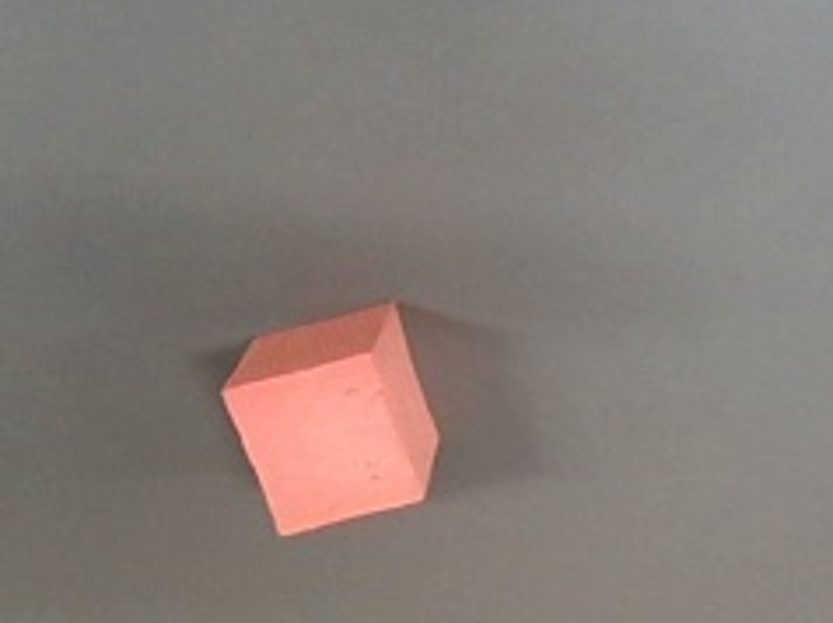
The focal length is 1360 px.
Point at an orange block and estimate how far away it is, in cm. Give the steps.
Pixel: (323, 400)
Edges: (308, 327), (356, 517)
Apparent span = √((356 − 308)² + (517 − 327)²) = 196 px
True span ≈ 7.5 cm
Depth = focal length × true span ÷ apparent span = 1360 × 7.5 ÷ 196 = 52.0 cm
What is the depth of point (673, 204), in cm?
51.6
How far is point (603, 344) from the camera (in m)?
0.538
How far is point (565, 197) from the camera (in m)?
0.517
